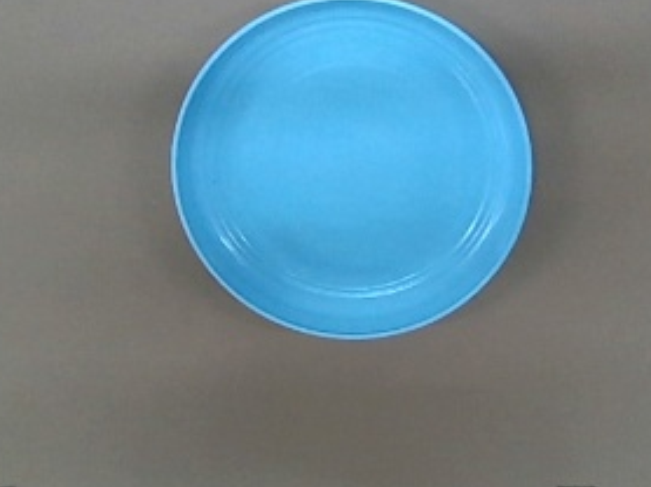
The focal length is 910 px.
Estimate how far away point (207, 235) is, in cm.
51.7
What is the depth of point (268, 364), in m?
0.56
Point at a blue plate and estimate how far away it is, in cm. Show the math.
Pixel: (352, 148)
Edge pixels: (172, 167), (530, 167)
Span in pixels = 530 - 172 = 358 px
True span ≈ 19.7 cm
Depth = focal length * true span / span in pixels = 910 * 19.7 / 358 = 50.1 cm
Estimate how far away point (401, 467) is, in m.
0.58
